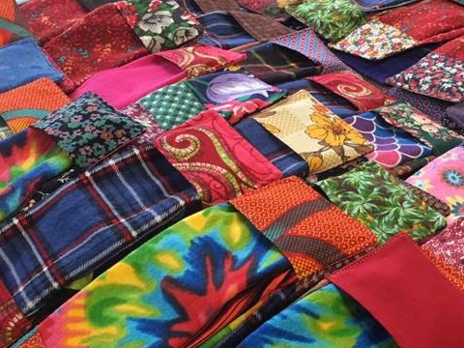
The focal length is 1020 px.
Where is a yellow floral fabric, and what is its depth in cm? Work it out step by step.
Position in the image: (313, 131)
Opposite edges: (267, 108), (360, 156)
Size in pixels = sqrt((360 - 267)^2 + (156 - 108)^2) = 105 px
Real size ≈ 9.5 cm
Depth = focal length * real size / size in pixels = 1020 * 9.5 / 105 = 92.3 cm
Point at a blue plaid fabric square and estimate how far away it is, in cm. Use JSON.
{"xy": [88, 223], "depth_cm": 83.0}
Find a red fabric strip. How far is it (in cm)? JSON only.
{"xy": [423, 311], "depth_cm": 73.3}
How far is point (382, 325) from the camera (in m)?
0.722
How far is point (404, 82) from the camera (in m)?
1.081
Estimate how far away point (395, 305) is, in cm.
73.4
